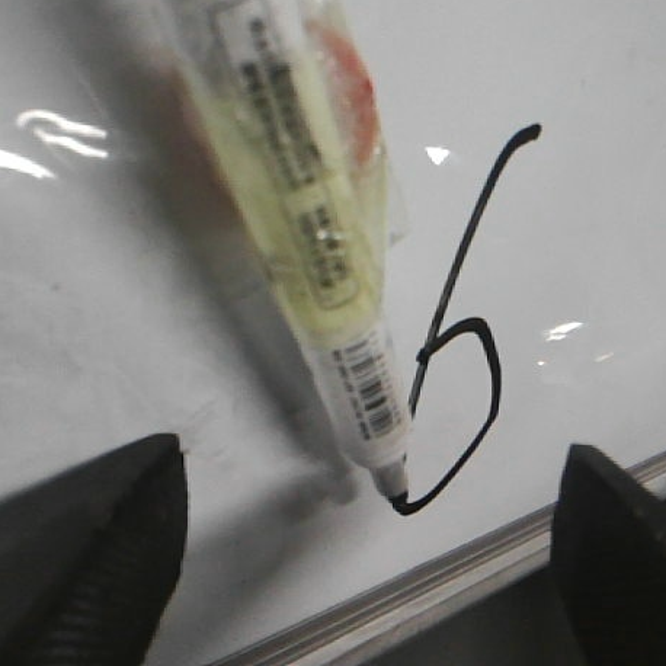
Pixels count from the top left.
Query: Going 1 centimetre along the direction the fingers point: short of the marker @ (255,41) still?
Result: Yes
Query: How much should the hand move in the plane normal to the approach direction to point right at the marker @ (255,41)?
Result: Left 1.7 cm; up 6.8 cm
